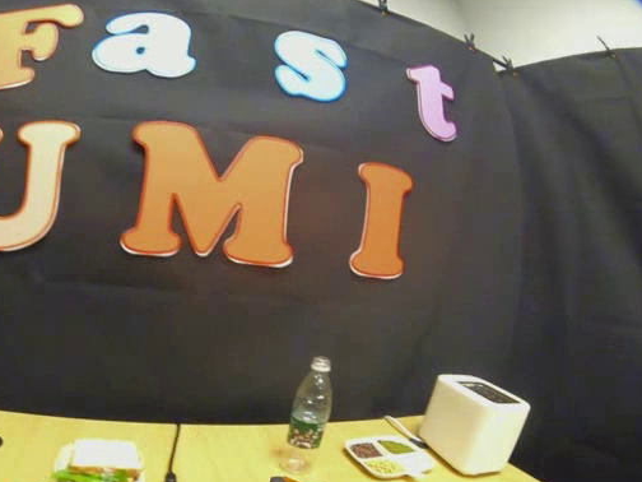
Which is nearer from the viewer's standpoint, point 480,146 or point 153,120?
point 153,120

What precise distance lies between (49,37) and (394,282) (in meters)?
0.989

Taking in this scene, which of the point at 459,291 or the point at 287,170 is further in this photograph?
the point at 459,291

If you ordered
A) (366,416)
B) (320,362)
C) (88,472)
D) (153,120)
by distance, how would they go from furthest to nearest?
(366,416), (153,120), (320,362), (88,472)

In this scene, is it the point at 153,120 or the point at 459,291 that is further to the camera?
the point at 459,291

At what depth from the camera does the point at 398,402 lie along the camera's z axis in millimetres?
954

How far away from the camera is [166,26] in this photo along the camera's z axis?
762 millimetres

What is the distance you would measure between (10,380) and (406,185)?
1009 mm

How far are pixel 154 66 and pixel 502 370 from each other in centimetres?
127.8

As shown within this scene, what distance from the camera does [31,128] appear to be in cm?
61.6

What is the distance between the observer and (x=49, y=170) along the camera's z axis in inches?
24.79

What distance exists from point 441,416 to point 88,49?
1.107 meters

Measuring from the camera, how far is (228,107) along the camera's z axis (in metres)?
0.800

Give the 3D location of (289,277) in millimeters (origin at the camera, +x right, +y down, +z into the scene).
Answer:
(-63, 84, 830)

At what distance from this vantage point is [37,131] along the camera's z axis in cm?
62.1

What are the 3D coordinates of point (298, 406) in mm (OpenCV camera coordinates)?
(-21, 277, 570)

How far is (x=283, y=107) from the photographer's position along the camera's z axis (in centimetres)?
85.5

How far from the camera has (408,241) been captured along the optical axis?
0.971m

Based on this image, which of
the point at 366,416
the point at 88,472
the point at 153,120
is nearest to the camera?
the point at 88,472

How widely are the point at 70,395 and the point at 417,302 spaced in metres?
0.817

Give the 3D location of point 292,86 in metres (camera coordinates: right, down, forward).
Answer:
(-0.035, -0.397, 0.872)

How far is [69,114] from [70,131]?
48 mm

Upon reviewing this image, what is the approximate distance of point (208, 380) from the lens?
29.33 inches
